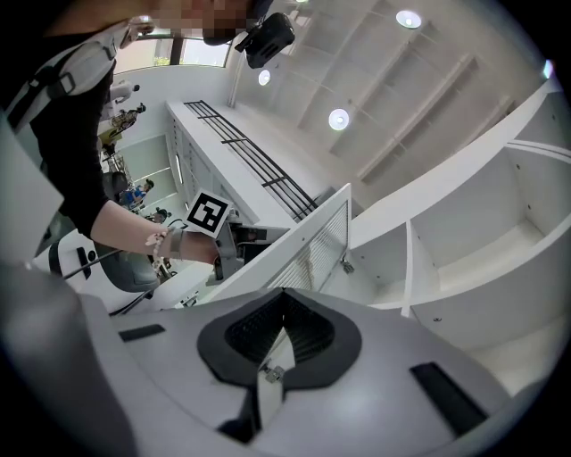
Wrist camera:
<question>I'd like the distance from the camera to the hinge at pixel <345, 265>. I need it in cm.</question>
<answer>50.2 centimeters.</answer>
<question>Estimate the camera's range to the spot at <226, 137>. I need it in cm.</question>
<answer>275.4 centimeters.</answer>
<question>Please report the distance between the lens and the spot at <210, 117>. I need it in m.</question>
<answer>2.876 meters.</answer>
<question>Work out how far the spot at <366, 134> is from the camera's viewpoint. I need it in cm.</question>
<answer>301.3 centimeters.</answer>
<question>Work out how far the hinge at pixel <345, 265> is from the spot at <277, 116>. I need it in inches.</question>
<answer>199.9 inches.</answer>
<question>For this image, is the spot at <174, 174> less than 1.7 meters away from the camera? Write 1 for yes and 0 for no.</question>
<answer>0</answer>
